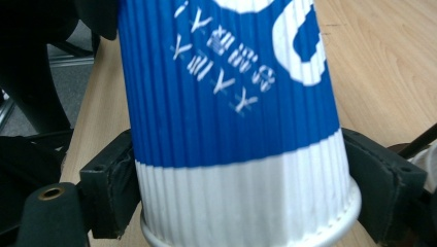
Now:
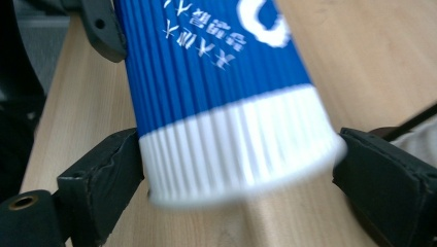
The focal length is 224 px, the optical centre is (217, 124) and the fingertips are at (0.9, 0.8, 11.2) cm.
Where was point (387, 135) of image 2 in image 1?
[401, 151]
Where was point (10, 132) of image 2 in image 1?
[41, 165]
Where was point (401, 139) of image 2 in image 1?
[418, 156]
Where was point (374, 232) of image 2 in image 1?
out of view
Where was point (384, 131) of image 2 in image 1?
[401, 147]
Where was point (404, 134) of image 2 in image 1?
[421, 151]
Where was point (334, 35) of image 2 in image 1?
[340, 55]
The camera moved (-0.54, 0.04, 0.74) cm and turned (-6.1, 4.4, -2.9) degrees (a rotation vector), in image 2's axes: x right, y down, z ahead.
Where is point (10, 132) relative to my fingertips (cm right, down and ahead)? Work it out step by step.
Match in image 1: (41, 165)
Lens distortion: small
Corrected for the turn = (41, 165) rotated by (6.1, -4.4, 2.9) degrees = (12, 133)
Parallax in x = 12 - 10 = 2 px, too small to triangulate
Depth ~ 22.2 cm
Right of the camera ~ -20.7 cm
Down from the camera ~ 0.8 cm
From the fingertips = (right, down, depth) - fingertips = (-20.7, 0.8, 22.2) - (0.9, 0.8, 11.2) = (-21.6, 0.0, 11.0) cm
Would closing now pinch that exact spot? no
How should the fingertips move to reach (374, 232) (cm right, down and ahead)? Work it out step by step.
Match in image 1: out of view, so can't triangulate
Depth ~ 15.0 cm
Right of the camera = (x - centre x) * depth / focal length = (374 - 217) * 15.0 / 224 = 10.5 cm
Down from the camera = (y - centre y) * depth / focal length = (232 - 124) * 15.0 / 224 = 7.2 cm
From the fingertips = (right, down, depth) - fingertips = (10.5, 7.2, 15.0) - (0.9, 0.8, 11.2) = (9.6, 6.4, 3.8) cm
Would closing now pinch that exact spot? no
